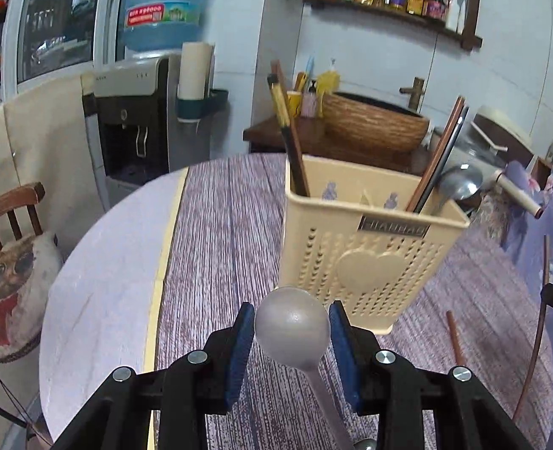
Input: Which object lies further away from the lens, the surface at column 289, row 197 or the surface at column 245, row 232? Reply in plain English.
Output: The surface at column 245, row 232, I'd say.
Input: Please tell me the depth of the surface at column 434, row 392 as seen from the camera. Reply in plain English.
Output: Estimated at 5.5 centimeters.
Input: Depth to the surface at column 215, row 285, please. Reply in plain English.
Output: Around 28.5 centimeters.
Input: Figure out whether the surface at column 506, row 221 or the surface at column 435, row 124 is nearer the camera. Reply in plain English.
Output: That would be the surface at column 506, row 221.
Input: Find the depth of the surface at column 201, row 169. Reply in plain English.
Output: It's about 51.7 centimeters away.
